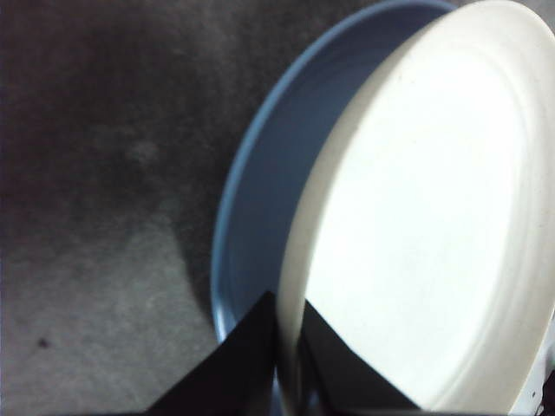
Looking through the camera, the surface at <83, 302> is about 13 centimetres away.
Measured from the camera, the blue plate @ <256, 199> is 15 centimetres away.
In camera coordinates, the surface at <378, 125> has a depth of 13 centimetres.
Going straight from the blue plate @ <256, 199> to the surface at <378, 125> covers 5 centimetres.
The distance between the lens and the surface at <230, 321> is 15 centimetres.
